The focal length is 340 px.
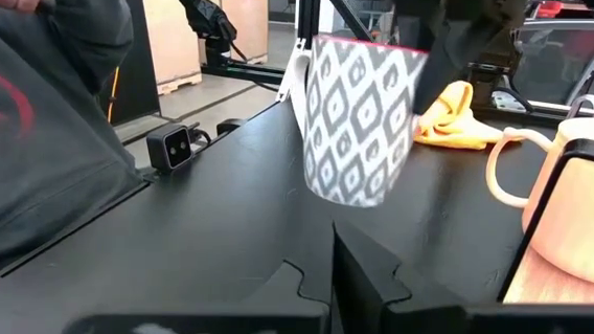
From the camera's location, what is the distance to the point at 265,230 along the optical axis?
32.9 centimetres

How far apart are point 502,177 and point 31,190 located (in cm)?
71.0

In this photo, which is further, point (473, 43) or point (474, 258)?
point (474, 258)

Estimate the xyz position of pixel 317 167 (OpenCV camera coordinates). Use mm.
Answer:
(14, 0, 241)

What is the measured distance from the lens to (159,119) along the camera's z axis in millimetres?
2695

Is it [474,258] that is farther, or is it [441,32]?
[474,258]

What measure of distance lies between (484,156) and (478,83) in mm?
215

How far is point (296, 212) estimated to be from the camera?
359mm

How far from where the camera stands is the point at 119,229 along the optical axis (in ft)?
1.046

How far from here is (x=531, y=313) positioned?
1.29 inches

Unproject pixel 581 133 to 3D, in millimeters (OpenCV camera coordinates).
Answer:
(190, -22, 224)

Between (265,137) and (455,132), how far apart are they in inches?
11.78

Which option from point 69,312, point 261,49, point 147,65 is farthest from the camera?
point 261,49

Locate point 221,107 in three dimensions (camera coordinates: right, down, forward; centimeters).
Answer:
(-68.5, -53.7, 306.1)

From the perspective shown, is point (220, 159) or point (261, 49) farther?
point (261, 49)

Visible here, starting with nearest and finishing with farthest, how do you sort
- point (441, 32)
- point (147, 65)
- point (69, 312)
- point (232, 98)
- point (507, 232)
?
1. point (441, 32)
2. point (69, 312)
3. point (507, 232)
4. point (147, 65)
5. point (232, 98)

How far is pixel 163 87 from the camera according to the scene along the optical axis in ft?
10.500

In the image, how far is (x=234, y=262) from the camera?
29.0 cm

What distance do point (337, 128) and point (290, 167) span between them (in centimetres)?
23.1

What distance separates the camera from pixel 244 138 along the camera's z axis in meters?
0.516

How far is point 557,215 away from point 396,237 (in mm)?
137

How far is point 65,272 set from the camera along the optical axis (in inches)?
10.60

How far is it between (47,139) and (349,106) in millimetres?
567
